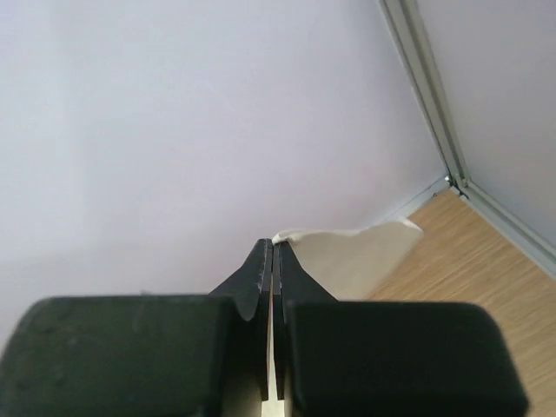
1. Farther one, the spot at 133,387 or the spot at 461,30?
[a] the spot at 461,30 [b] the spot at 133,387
[a] the spot at 461,30
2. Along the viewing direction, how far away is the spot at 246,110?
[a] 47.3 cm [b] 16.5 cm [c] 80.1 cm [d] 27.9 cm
[a] 47.3 cm
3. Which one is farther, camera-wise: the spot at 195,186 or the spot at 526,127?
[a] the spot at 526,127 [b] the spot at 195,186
[b] the spot at 195,186
